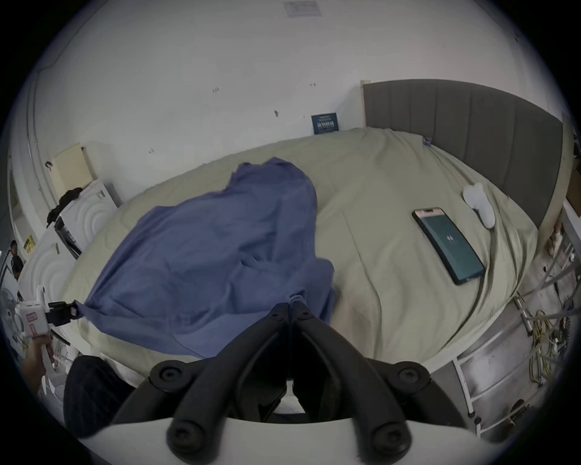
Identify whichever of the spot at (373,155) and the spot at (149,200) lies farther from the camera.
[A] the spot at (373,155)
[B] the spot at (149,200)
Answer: [B] the spot at (149,200)
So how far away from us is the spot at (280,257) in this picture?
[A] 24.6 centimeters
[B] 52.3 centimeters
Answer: [A] 24.6 centimeters
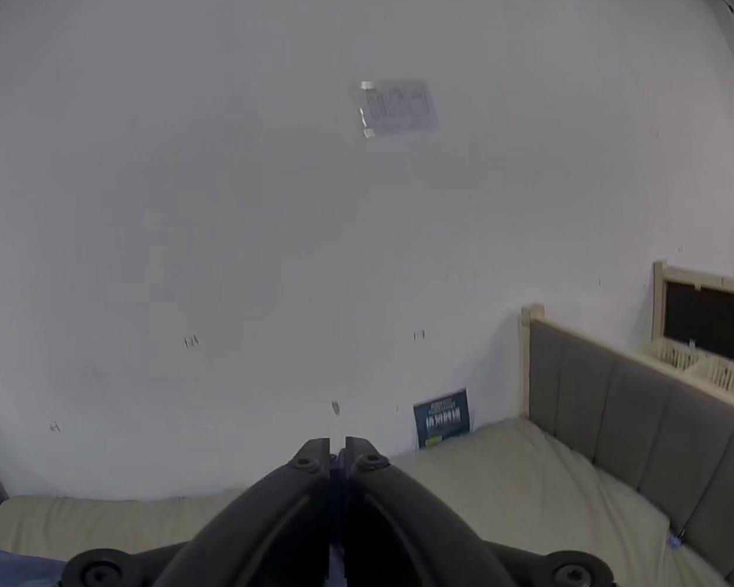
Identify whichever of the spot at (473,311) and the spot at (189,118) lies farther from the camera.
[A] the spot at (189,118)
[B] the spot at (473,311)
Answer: [B] the spot at (473,311)
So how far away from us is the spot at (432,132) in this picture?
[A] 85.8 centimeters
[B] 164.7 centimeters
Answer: [A] 85.8 centimeters
